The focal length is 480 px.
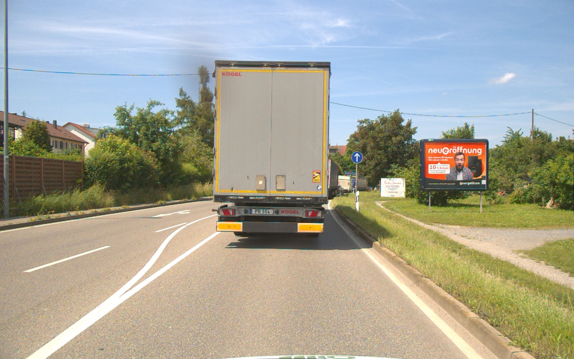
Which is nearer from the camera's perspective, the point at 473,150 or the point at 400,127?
the point at 473,150

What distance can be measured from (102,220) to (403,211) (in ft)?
58.6

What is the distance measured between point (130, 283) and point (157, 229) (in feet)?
24.8

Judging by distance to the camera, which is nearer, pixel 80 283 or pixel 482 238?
pixel 80 283

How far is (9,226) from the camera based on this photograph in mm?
13580

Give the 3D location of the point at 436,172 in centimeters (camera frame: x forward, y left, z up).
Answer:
(2778, -832, 24)

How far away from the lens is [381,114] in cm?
5273

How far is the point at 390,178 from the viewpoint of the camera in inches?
1850

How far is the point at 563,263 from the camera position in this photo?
11.2m

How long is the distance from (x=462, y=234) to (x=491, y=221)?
6015 millimetres

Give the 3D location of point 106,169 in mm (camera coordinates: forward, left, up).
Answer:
(23324, 8952, 344)

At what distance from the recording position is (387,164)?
166 ft

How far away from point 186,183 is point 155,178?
24.8 ft

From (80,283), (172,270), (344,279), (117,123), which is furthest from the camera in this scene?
(117,123)

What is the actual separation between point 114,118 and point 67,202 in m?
13.9

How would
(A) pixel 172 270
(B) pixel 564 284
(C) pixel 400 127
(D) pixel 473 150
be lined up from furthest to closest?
1. (C) pixel 400 127
2. (D) pixel 473 150
3. (B) pixel 564 284
4. (A) pixel 172 270

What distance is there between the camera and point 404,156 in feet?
164

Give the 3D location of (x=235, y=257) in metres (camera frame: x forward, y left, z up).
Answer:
(9.50, 1.10, -1.51)

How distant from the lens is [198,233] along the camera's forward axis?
44.5 ft

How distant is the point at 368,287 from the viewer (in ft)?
22.9

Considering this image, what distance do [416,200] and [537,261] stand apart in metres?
25.7

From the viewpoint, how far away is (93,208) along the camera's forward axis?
21154 mm

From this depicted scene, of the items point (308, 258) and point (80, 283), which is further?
point (308, 258)
